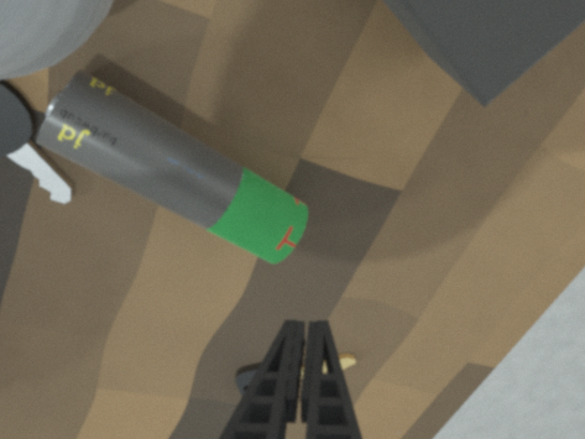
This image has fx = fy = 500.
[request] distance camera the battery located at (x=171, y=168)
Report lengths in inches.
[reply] Approximately 5.1 in
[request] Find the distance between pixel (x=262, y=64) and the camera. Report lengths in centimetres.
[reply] Approximately 13.6 cm
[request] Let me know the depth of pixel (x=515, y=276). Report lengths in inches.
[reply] Approximately 7.4 in
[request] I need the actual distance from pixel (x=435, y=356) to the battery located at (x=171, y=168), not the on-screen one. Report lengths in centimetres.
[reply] Approximately 14.1 cm
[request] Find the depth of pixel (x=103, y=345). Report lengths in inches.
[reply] Approximately 7.4 in
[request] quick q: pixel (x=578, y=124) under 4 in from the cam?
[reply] No
